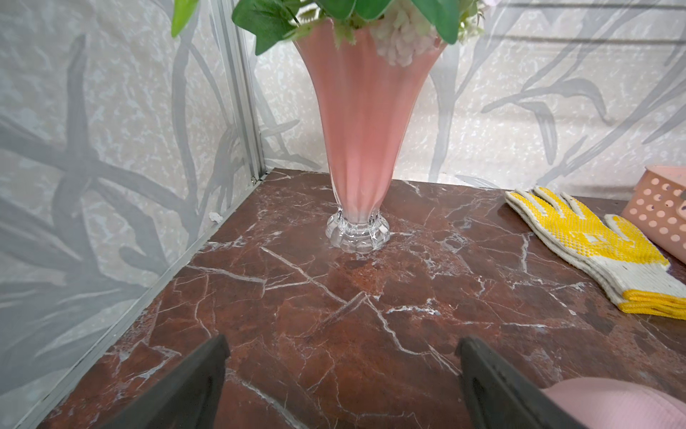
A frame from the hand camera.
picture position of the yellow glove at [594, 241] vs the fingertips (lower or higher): higher
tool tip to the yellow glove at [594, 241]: 41.0cm
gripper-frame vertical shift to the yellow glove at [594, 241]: down: 9.0cm
